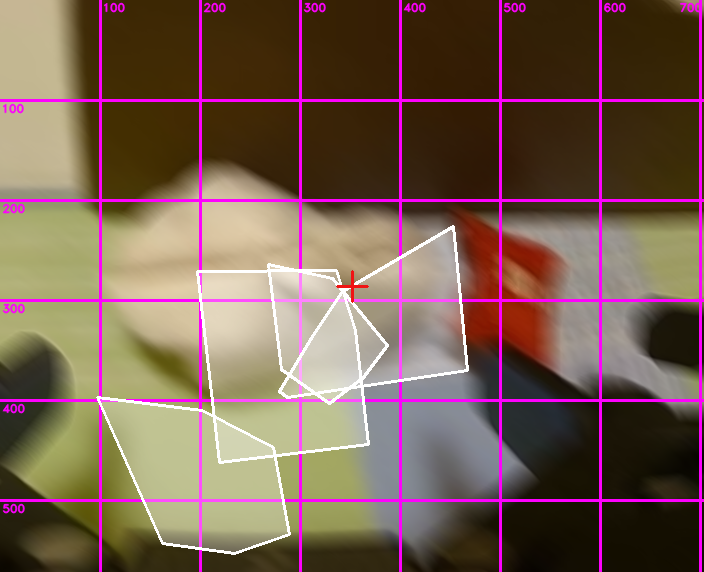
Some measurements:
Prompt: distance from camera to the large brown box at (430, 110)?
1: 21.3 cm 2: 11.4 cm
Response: 1

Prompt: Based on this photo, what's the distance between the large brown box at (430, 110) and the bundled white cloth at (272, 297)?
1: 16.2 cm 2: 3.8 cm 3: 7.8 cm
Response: 3

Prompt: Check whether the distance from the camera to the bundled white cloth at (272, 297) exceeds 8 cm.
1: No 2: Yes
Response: 2

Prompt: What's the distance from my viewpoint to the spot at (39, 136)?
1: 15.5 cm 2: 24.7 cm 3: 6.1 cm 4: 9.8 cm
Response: 2

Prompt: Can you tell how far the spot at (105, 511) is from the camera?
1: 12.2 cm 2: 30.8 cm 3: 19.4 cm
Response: 3

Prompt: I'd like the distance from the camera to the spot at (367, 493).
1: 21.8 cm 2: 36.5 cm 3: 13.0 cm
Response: 1

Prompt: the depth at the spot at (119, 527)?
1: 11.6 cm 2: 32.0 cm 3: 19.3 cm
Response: 3

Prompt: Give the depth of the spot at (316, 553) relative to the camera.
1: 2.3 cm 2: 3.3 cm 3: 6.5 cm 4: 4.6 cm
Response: 3

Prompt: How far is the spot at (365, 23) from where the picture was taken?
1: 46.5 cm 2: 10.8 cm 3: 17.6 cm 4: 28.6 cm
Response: 3

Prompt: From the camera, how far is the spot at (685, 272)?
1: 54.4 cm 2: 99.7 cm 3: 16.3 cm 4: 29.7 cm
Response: 4

